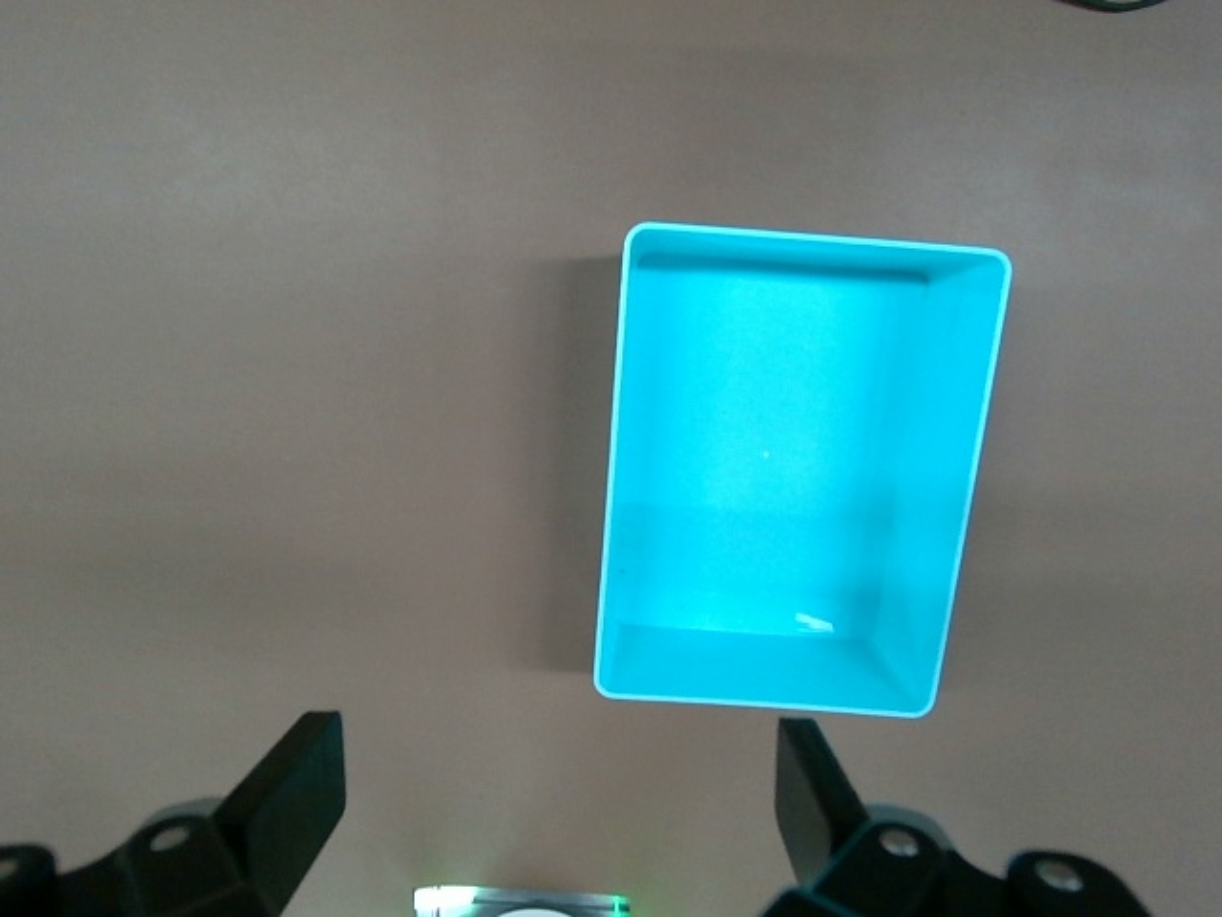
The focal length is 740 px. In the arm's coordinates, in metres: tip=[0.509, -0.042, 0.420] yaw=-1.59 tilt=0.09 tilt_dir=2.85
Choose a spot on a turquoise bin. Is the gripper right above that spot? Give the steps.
Turquoise bin: at (650, 478)
Spot straight below the gripper: (608, 432)
Gap right in the picture ≈ 0.033 m
Gap up in the picture ≈ -0.037 m
Picture right, in the arm's axes = (cos(yaw), sin(yaw)) = (cos(-1.59), sin(-1.59)) = (-0.019, -1.000)
Picture up, in the arm's axes = (-sin(yaw), cos(yaw)) = (1.000, -0.019)
Move = gap right · picture right + gap up · picture up = 0.033 · (-0.019, -1.000) + (-0.037) · (1.000, -0.019) = (-0.038, -0.032) m
New position = tip + move = (0.509, -0.042) + (-0.038, -0.032) = (0.471, -0.074) m
Distance to move = √((-0.038)² + (-0.032)²) = 0.050 m
Lined up (within 0.02 m)? 0.050 ≥ 0.02, so no
